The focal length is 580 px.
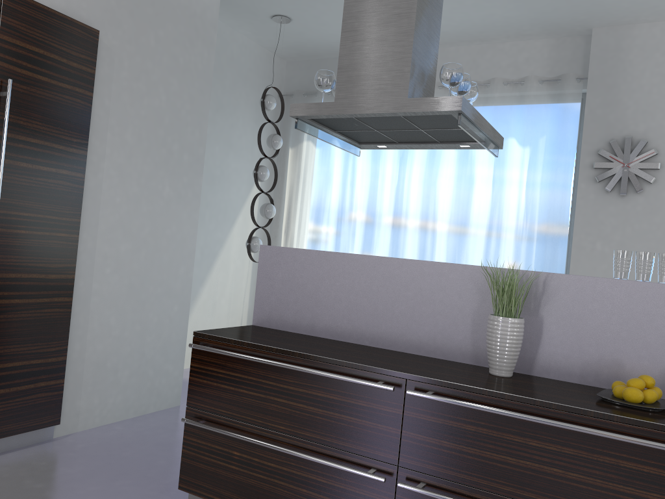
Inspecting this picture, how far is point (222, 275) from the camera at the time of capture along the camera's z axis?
614 cm

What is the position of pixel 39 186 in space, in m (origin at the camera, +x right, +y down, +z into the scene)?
(-1.65, -0.35, 3.24)

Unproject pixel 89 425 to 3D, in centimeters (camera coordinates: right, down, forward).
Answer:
(-158, 114, 375)

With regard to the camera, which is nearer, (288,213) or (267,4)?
(267,4)

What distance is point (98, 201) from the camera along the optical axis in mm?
3664

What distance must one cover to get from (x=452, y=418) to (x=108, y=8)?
318 cm

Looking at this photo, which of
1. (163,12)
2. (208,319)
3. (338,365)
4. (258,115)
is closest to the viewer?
(338,365)

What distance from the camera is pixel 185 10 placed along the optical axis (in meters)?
4.18

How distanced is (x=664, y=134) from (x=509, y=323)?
3.43 metres

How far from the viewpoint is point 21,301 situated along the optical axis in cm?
320

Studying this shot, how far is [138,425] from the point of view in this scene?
3.90m

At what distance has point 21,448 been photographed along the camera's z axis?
3.31m

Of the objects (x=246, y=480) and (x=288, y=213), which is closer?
(x=246, y=480)

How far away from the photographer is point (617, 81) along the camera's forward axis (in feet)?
16.4

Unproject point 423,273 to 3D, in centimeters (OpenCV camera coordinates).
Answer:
(43, 12, 273)

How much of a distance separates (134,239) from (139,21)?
4.76ft

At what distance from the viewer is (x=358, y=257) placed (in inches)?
114

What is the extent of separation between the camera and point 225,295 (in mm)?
6202

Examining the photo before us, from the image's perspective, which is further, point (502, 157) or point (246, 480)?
point (502, 157)

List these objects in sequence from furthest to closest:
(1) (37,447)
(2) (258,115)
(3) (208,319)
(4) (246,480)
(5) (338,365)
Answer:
(2) (258,115) → (3) (208,319) → (1) (37,447) → (4) (246,480) → (5) (338,365)

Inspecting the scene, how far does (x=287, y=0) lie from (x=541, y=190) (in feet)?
9.47

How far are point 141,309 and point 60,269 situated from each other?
2.51 ft

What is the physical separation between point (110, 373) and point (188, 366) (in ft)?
6.40
